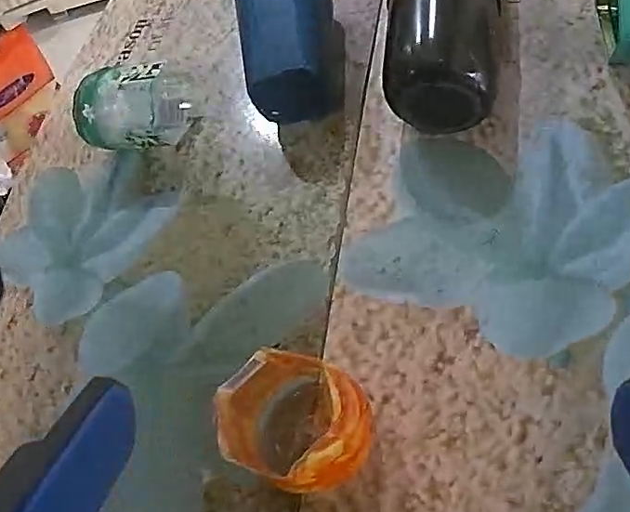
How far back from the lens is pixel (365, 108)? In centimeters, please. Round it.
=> 38 cm
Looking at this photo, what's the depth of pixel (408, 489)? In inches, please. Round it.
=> 10 in
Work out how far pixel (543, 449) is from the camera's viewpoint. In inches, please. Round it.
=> 10 in
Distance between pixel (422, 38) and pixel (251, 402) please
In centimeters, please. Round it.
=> 22 cm
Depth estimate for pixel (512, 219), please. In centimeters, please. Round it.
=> 31 cm
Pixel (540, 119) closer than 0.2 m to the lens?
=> no
